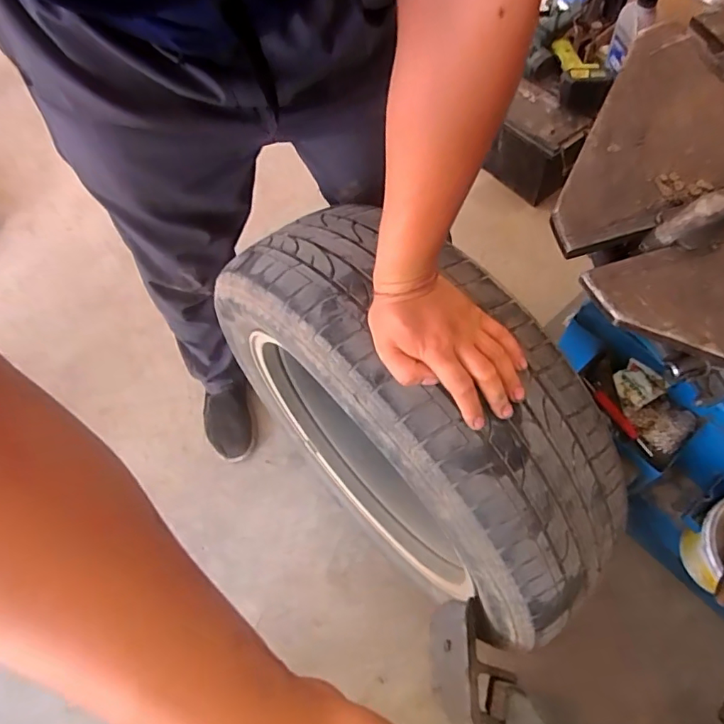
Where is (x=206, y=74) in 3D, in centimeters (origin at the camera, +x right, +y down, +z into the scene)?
(-15.4, -28.7, 51.7)

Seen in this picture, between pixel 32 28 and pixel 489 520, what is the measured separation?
2.031 feet

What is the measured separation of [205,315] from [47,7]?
53.3 cm

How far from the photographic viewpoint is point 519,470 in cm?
46.0

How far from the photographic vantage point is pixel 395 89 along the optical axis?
346mm

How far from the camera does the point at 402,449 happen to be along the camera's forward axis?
463 millimetres

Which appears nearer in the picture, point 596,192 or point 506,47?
point 506,47

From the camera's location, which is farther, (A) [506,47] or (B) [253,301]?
(B) [253,301]

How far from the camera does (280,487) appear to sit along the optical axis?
1114 millimetres

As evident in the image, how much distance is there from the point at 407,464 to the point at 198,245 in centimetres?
49.2

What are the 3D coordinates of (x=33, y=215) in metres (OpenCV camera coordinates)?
(-0.918, -0.413, 1.508)

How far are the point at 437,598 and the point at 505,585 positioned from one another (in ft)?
1.237

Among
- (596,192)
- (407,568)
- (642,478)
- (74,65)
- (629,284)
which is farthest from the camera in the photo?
(407,568)

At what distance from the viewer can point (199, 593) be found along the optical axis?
23.4 centimetres

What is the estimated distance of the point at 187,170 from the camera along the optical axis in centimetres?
65.9

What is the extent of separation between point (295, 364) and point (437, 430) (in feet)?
1.537

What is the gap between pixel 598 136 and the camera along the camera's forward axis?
509 millimetres

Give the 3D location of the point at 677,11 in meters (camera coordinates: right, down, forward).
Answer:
(0.834, -0.925, 1.248)

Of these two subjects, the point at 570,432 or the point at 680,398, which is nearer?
the point at 570,432

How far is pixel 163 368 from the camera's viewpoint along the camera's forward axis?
1.248 m

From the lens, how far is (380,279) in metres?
0.465

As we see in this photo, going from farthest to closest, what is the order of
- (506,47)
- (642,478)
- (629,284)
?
(642,478)
(629,284)
(506,47)

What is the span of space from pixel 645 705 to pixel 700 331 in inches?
31.34
